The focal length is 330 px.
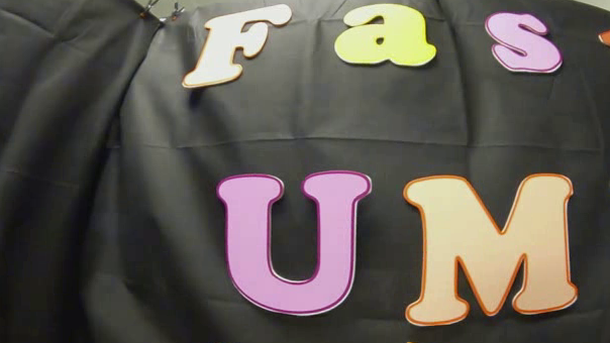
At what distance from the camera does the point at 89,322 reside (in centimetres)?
58.5

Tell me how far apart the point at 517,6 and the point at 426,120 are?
567 mm

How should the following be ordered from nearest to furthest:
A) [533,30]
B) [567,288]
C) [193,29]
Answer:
[567,288]
[533,30]
[193,29]

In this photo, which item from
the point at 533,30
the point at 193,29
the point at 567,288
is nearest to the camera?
the point at 567,288

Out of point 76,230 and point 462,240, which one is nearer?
point 462,240

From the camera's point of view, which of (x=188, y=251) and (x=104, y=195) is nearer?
(x=188, y=251)

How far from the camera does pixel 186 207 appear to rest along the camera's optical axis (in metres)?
0.653

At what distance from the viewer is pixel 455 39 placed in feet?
2.147

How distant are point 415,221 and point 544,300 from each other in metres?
0.286

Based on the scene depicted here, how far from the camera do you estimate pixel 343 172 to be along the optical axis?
561 mm

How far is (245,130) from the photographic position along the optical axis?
2.234 ft

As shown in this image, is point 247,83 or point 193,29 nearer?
point 247,83

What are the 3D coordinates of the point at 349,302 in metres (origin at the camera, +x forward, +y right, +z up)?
(0.509, 0.077, -0.255)

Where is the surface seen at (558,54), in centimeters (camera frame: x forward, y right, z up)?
(56.1, 60.9, 35.6)

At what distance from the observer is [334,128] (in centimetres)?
62.9

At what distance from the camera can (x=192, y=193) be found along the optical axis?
661 millimetres

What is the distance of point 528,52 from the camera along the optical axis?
0.589m

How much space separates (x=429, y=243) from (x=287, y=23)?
0.724m

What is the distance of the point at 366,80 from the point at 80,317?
3.053ft

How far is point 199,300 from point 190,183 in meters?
0.285

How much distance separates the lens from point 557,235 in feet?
1.354

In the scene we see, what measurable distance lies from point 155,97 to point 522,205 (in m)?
0.900

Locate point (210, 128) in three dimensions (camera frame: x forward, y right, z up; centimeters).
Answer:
(71.2, -21.5, 11.5)
